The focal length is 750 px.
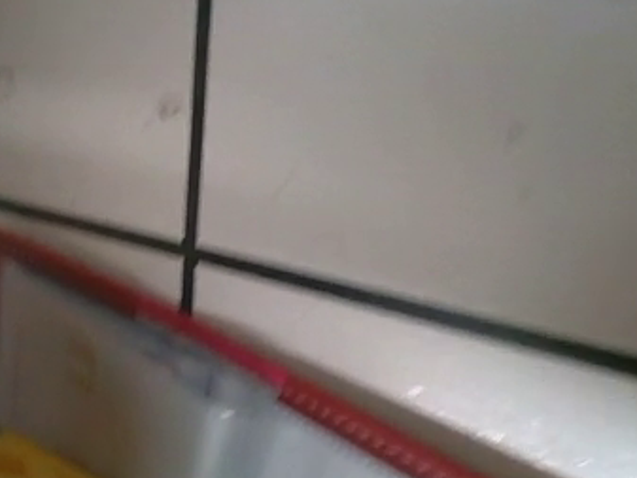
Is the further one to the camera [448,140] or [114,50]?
[114,50]

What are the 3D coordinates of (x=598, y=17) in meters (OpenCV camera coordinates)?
(0.040, -0.032, 0.116)

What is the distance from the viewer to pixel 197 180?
158 millimetres

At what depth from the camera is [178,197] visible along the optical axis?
0.528 feet

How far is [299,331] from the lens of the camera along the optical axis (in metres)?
0.150

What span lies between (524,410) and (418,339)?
0.072ft

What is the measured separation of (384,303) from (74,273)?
81 mm

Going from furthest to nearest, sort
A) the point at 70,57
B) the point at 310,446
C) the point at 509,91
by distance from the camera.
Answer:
the point at 70,57 > the point at 310,446 > the point at 509,91

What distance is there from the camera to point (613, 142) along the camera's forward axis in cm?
11.7

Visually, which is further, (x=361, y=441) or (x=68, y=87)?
(x=68, y=87)

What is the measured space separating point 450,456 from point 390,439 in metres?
0.011

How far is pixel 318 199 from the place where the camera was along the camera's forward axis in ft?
0.471

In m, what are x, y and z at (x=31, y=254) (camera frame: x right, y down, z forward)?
(-0.073, 0.004, 0.184)

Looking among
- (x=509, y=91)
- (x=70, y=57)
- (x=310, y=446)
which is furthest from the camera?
(x=70, y=57)

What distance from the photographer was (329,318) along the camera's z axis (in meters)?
0.146

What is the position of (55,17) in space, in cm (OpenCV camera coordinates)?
(-6.1, -5.1, 17.2)

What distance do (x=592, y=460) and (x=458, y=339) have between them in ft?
0.096

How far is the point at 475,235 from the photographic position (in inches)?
5.10

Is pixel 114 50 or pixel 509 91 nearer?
pixel 509 91

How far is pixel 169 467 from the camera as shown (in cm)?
16.0

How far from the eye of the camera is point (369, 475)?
140mm

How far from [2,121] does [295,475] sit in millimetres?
115

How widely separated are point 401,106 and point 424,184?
0.014 m
